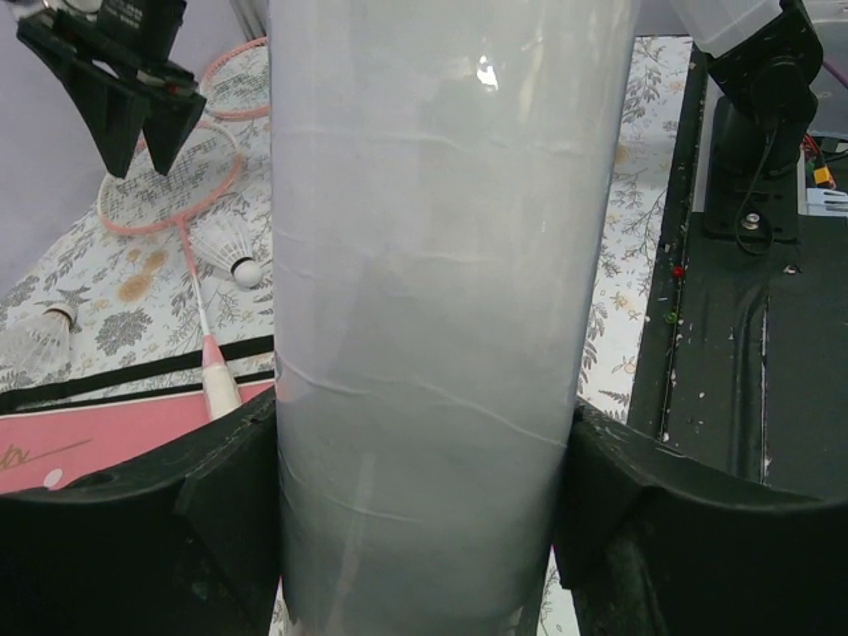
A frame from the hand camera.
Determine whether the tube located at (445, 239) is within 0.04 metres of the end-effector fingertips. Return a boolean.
False
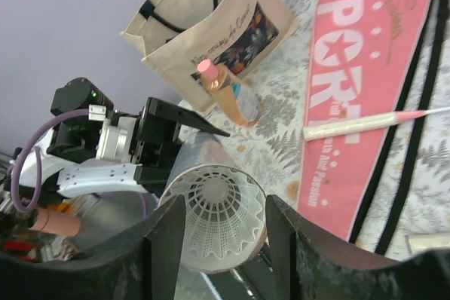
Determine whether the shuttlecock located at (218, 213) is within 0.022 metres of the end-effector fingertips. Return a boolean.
False
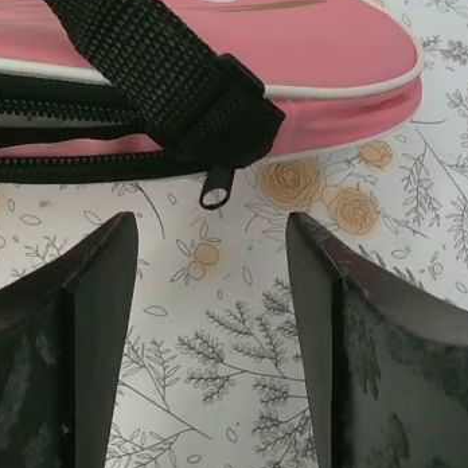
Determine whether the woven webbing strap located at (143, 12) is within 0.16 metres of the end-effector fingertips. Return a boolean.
True
